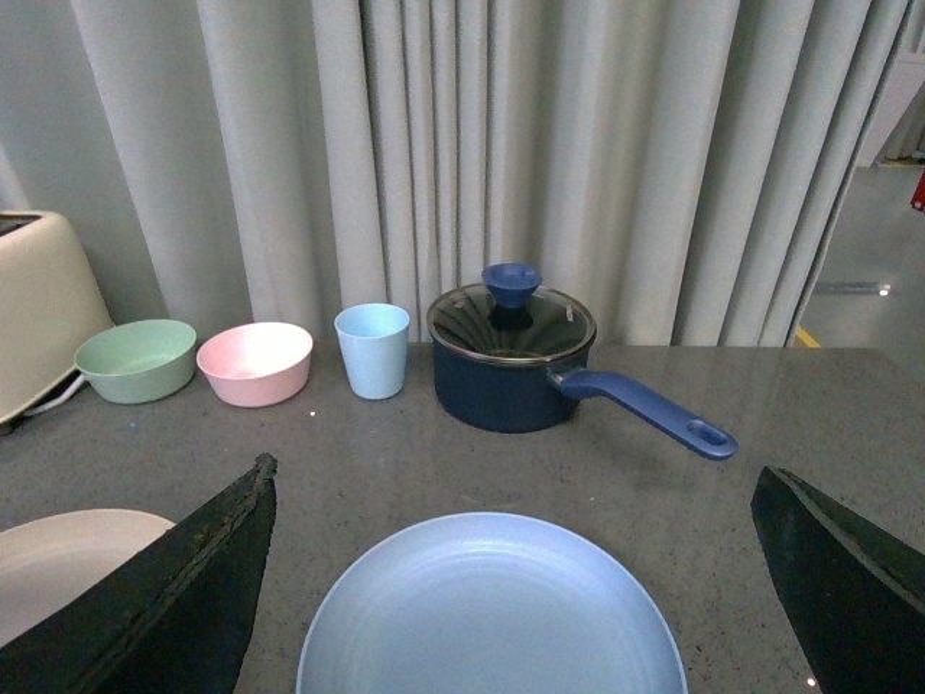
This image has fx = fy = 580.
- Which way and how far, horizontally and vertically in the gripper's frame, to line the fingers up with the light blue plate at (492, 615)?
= 1.0 centimeters right / 26.7 centimeters down
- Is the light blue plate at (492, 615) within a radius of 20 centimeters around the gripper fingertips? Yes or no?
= no
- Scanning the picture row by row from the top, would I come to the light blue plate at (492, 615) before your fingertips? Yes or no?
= no
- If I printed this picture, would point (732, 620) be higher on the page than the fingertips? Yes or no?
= no
